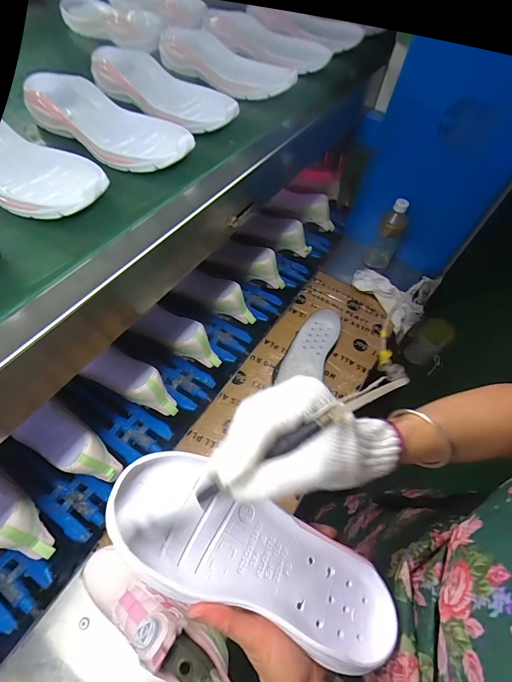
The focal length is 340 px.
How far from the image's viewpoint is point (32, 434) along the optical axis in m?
0.57

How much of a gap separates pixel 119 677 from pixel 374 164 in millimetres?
1025

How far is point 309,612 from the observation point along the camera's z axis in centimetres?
27.8

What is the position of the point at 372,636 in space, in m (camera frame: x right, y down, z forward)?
(0.097, 0.246, 0.283)

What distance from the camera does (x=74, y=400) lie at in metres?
0.65

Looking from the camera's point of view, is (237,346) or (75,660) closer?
(75,660)

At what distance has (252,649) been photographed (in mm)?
247

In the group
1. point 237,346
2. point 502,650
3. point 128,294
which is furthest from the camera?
point 237,346

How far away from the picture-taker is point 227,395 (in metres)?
0.68

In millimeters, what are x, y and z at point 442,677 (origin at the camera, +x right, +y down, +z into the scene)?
(117, 211, 213)

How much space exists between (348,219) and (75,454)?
2.877ft

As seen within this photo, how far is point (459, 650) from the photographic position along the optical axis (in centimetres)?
19.8

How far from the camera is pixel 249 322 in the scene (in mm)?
781

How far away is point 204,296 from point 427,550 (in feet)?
2.01

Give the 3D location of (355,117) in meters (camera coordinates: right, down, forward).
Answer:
(0.181, -0.406, 0.618)

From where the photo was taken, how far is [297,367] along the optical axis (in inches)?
27.74

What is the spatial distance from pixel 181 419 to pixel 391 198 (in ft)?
2.53

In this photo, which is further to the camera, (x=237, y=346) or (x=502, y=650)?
(x=237, y=346)

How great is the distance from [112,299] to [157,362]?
171 mm

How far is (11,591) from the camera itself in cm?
51.3

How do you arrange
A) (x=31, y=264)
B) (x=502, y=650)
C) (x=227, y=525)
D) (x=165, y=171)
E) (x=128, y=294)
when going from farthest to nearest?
1. (x=128, y=294)
2. (x=165, y=171)
3. (x=31, y=264)
4. (x=227, y=525)
5. (x=502, y=650)

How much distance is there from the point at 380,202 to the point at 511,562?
890mm
